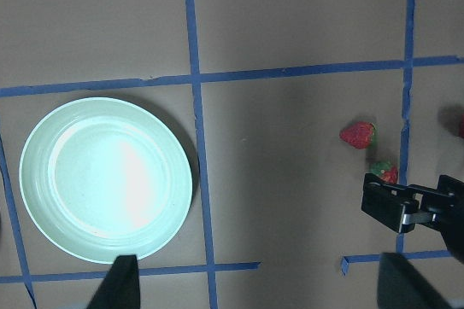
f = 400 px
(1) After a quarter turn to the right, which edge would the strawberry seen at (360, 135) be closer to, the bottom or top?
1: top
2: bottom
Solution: 2
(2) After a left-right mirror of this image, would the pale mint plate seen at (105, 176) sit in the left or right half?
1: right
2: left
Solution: 1
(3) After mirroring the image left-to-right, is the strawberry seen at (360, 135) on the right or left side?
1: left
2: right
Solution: 1
